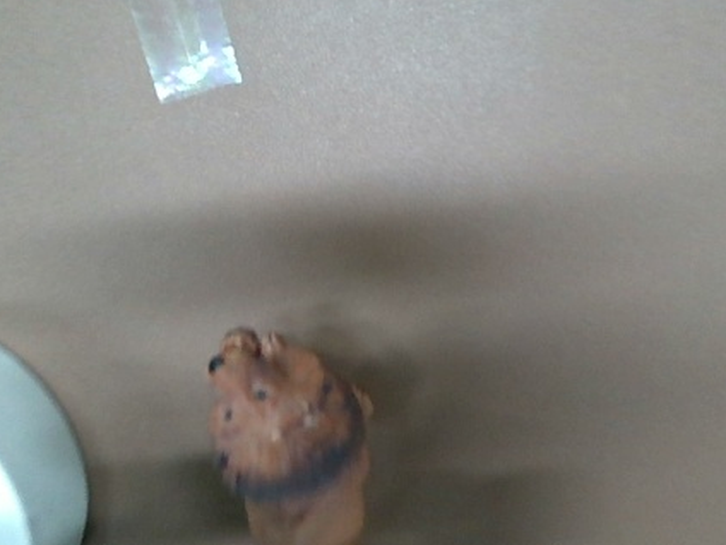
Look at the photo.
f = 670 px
The surface at <53, 299> has a depth from the camera of 0.20m.
In camera coordinates, the surface at <418, 295> has a depth of 0.20m.
The depth at the surface at <430, 235> is 0.19m.
In this image, the depth of the surface at <451, 168> is roughly 0.19m.
